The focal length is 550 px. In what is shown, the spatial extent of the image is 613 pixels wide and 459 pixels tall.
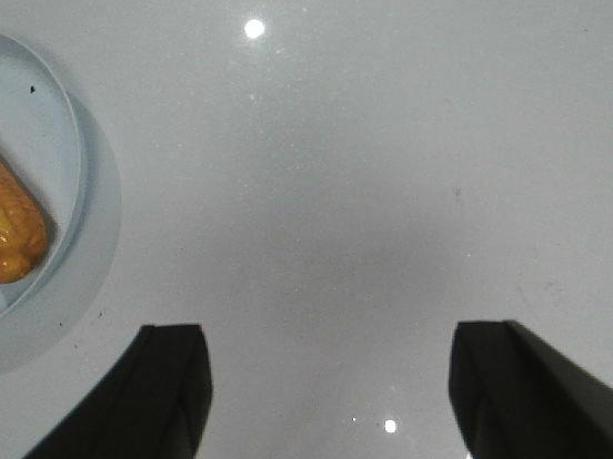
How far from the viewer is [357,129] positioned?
292 millimetres

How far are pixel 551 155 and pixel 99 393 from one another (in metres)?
0.249

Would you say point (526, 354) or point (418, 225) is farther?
point (418, 225)

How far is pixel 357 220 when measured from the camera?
28.6 cm

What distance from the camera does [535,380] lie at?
9.0cm

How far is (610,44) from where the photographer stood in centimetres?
27.6

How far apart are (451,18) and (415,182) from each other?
0.301 ft

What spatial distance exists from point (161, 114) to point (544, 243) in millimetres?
217

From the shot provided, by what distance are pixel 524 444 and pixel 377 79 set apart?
0.797ft

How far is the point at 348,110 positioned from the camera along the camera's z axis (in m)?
0.294

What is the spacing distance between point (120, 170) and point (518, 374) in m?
0.267

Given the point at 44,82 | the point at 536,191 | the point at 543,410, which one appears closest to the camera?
the point at 543,410

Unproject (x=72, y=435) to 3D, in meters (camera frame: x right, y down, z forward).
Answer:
(-0.033, 0.029, 0.080)

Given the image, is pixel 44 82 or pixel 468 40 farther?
pixel 44 82

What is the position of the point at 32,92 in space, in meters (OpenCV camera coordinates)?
(-0.162, -0.081, 0.327)

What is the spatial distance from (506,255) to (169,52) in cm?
21.7

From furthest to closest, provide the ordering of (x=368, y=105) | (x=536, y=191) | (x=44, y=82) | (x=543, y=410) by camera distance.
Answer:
(x=44, y=82) > (x=368, y=105) > (x=536, y=191) > (x=543, y=410)

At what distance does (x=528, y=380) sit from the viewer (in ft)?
0.298

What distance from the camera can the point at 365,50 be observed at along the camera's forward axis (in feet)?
0.975

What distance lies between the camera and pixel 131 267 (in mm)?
302

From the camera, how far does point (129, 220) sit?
307mm

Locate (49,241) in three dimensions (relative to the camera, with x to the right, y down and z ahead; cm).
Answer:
(-14.4, 0.6, 31.2)

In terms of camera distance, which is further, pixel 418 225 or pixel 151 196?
pixel 151 196
